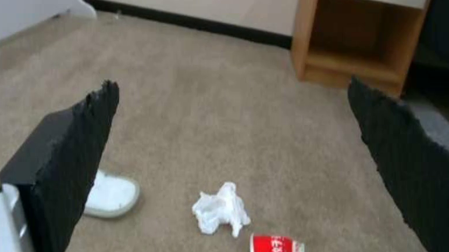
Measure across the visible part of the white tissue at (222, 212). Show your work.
Physical size ≈ 9.7 cm
Opposite edges: (198, 222), (243, 204)
Size in the image = √((243 − 198)² + (222 − 204)²) = 48 px
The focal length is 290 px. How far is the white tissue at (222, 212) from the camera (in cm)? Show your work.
Depth = focal length × physical size / size in the image = 290 × 9.7 / 48 = 58.6 cm
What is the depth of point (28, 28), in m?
1.179
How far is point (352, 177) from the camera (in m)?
0.728
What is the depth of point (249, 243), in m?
0.539
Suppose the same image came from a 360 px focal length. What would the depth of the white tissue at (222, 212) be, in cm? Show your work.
Depth = focal length × physical size / size in the image = 360 × 9.7 / 48 = 72.7 cm
